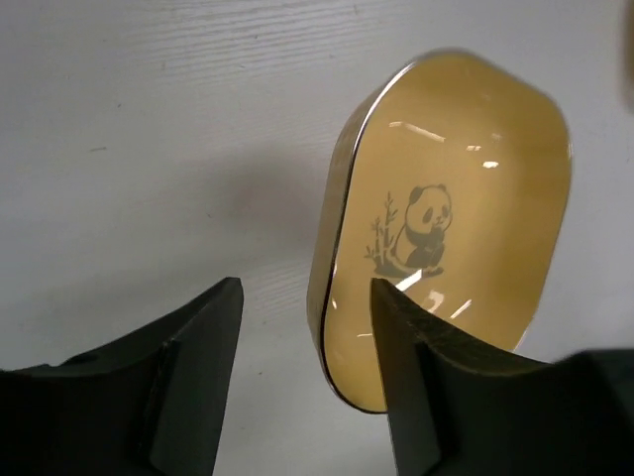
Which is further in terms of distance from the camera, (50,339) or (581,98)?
(581,98)

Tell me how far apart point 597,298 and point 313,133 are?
0.448 metres

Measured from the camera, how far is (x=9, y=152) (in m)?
0.232

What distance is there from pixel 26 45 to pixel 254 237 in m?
0.181

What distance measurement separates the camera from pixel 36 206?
0.245 meters

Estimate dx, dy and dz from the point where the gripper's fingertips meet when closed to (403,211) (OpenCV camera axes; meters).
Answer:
(0.046, -0.032, 0.038)

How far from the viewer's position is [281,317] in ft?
1.097

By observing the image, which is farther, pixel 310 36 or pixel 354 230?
pixel 310 36

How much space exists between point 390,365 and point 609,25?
448 mm

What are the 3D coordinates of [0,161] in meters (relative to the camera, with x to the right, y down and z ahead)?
(-0.193, -0.050, 0.232)

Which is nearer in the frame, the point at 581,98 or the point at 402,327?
the point at 402,327

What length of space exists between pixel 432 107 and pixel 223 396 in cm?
14.5

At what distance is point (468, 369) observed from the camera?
61mm

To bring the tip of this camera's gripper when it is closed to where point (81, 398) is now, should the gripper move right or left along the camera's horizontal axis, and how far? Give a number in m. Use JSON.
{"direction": "left", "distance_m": 0.026}

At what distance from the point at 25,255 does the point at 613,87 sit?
0.551m

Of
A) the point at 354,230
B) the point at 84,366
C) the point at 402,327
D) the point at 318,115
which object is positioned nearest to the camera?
the point at 84,366

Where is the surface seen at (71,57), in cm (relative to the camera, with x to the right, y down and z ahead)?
(-14.9, -11.2, 23.0)

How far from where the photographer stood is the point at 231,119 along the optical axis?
273 mm

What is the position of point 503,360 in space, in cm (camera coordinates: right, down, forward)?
(3.4, 2.2, 7.1)

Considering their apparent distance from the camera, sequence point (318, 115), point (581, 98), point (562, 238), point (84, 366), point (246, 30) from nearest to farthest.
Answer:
point (84, 366) → point (246, 30) → point (318, 115) → point (581, 98) → point (562, 238)

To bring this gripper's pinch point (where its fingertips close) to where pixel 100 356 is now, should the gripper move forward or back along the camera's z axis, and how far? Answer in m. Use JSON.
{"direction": "back", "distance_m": 0.074}

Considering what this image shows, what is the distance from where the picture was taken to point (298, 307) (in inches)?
13.28

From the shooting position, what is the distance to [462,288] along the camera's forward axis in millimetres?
220

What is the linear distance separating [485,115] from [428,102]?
0.033 meters

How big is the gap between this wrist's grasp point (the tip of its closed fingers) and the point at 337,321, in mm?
39

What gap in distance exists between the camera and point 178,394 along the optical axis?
84mm

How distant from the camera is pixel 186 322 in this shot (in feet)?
0.319
